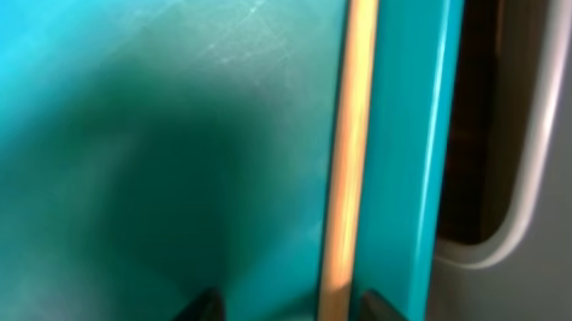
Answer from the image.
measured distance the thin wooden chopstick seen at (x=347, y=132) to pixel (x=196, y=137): 36 millimetres
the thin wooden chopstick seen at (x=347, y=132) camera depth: 94 millimetres
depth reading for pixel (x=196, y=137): 93 millimetres
